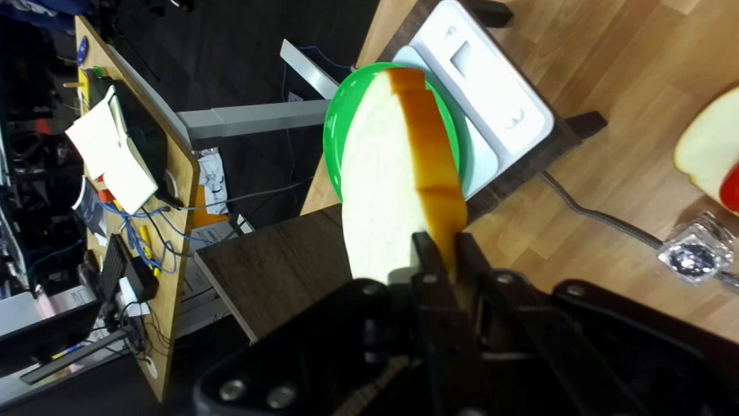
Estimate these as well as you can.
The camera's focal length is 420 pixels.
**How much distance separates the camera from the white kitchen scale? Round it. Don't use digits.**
Thirty-six centimetres.

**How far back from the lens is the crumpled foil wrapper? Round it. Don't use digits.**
Thirty-six centimetres.

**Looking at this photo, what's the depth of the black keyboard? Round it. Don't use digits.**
One hundred sixty-six centimetres.

